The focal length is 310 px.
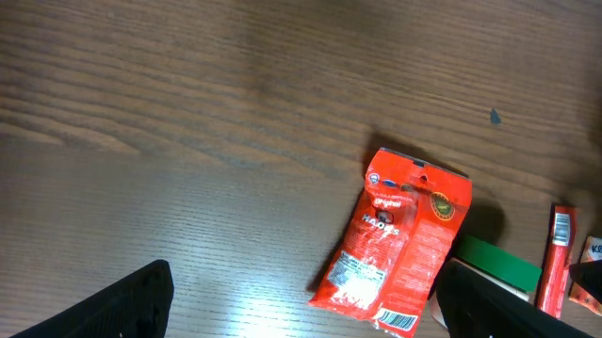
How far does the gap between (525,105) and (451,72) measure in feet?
0.291

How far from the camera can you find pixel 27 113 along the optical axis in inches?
9.66

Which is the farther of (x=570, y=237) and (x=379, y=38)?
(x=570, y=237)

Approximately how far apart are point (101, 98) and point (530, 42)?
15.87 inches

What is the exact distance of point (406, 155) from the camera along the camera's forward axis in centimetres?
27.0

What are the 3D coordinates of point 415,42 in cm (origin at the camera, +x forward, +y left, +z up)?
(28.4, -10.8, 11.8)

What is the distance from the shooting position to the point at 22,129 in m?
0.246

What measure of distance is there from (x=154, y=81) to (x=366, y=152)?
0.642 feet

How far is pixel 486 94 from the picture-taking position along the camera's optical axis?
0.982ft

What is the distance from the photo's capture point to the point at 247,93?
0.878 feet

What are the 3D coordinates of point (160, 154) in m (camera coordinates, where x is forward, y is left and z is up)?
(0.263, 0.120, 0.012)

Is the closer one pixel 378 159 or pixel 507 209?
pixel 378 159

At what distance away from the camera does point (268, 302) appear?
28.9 cm

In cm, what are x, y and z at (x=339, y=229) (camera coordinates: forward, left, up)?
(29.1, -3.7, -5.7)

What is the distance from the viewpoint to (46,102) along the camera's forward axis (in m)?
0.246

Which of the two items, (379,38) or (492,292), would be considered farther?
(379,38)

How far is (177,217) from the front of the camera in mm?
269

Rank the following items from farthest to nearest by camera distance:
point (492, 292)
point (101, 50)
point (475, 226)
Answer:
point (475, 226) → point (101, 50) → point (492, 292)

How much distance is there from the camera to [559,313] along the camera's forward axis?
32.8 cm

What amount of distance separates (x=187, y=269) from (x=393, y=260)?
18.3cm

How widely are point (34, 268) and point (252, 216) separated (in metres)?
0.188

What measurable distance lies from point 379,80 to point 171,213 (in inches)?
8.74

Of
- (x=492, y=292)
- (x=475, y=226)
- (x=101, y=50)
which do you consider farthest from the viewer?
(x=475, y=226)
